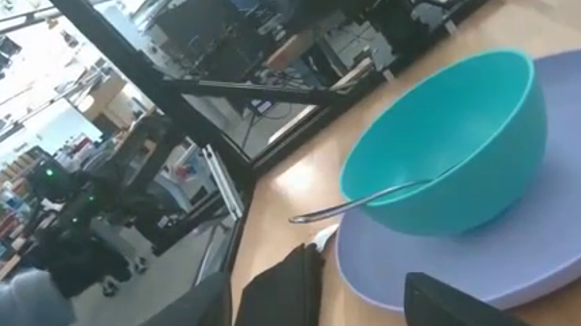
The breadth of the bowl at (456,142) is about 4.8 in.
